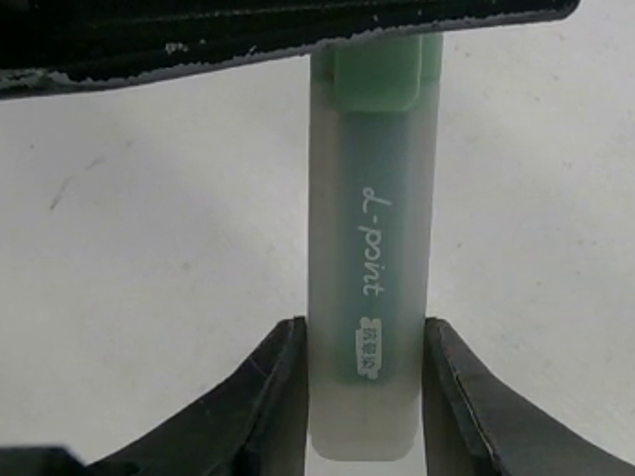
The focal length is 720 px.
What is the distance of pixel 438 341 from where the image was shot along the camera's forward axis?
127 millimetres

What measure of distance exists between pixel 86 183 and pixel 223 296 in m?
0.12

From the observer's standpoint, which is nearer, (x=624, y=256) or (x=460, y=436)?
(x=460, y=436)

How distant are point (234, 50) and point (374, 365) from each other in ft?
0.24

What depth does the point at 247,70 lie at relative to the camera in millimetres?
441

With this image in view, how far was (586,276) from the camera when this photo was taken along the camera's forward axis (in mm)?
347

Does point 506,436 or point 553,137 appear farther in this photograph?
point 553,137

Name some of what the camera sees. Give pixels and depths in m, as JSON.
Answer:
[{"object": "frosted barrel", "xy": [364, 232], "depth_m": 0.128}]

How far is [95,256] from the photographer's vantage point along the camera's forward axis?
41.1cm

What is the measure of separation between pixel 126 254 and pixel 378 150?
1.009 ft

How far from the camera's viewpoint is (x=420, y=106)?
0.12m

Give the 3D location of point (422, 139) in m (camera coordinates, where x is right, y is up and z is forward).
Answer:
(0.019, 0.018, 0.127)

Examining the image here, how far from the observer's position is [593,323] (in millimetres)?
337

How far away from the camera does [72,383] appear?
15.09 inches

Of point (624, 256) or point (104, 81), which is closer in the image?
point (104, 81)

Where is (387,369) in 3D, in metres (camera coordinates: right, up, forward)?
(0.014, -0.025, 0.137)

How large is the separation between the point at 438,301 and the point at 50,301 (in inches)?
8.38

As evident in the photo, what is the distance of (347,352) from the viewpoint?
0.14 meters
